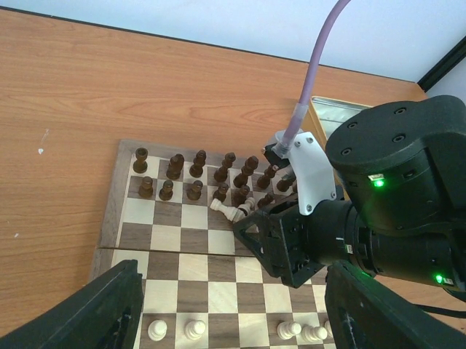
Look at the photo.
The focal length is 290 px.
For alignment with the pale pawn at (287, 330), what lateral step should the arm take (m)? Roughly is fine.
right 0.05 m
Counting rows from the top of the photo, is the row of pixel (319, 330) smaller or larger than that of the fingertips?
larger
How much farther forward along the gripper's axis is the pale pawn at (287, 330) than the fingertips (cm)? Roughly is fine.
12 cm
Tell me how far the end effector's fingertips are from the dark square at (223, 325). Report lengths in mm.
208 mm
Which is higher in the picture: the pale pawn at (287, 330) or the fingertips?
the fingertips
